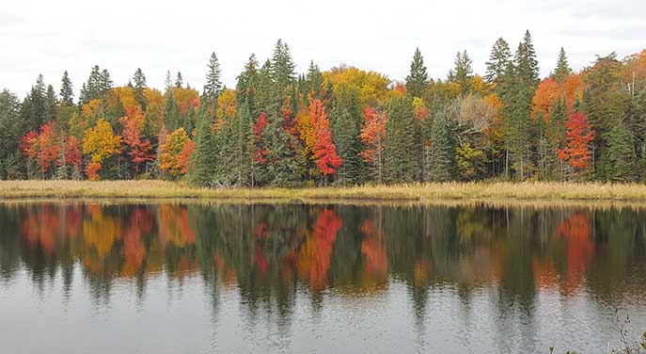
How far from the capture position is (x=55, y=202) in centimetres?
6475

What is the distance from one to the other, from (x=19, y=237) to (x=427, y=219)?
29.5 metres

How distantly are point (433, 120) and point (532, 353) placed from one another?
62.4m

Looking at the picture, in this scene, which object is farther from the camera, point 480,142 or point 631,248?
point 480,142

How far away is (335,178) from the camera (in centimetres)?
7412

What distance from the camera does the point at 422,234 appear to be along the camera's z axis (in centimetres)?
3762

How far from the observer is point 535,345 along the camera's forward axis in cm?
1588

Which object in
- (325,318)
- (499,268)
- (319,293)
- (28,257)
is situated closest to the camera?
(325,318)

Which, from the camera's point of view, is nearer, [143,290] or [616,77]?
[143,290]

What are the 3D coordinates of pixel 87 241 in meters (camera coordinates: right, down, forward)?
(-15.14, 4.15, 36.72)

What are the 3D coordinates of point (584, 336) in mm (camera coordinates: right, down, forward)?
(7582, 4623, 16531)

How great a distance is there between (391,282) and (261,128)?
5171 centimetres

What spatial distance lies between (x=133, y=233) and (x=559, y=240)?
92.4 feet

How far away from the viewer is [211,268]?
2775 centimetres

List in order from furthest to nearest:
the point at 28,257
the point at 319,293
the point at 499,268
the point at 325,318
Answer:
the point at 28,257
the point at 499,268
the point at 319,293
the point at 325,318

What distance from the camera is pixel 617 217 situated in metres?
44.1

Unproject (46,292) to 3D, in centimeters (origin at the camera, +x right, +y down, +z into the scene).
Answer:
(-1131, 471, 2331)

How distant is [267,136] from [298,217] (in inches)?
1026

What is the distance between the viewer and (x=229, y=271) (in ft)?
88.3

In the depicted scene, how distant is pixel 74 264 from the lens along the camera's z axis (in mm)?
29422

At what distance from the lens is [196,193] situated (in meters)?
69.2

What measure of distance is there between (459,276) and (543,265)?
16.9 ft

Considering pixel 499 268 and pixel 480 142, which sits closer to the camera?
pixel 499 268
